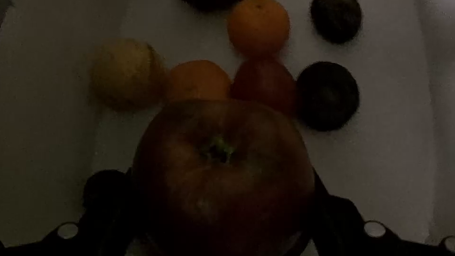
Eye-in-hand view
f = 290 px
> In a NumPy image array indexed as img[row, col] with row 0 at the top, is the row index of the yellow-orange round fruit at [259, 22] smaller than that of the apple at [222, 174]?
Yes
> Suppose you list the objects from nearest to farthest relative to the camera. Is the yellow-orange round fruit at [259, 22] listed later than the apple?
Yes
